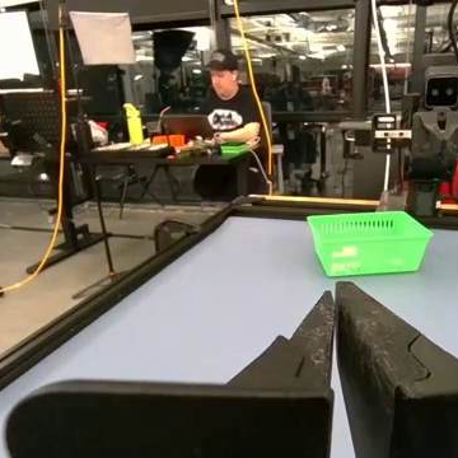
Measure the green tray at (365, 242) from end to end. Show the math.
Physical span: about 14.8 cm
Opposite edges: (315, 247), (429, 239)
Span in the image = sqrt((429 - 315)^2 + (247 - 239)^2) = 114 px
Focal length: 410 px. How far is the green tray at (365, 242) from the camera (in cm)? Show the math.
Distance from the camera = focal length * physical span / span in the image = 410 * 14.8 / 114 = 53.2 cm
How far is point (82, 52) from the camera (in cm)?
306.8
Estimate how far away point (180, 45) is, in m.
3.520
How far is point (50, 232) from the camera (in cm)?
328.2
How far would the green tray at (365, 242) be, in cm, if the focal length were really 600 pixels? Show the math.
Distance from the camera = focal length * physical span / span in the image = 600 * 14.8 / 114 = 77.9 cm
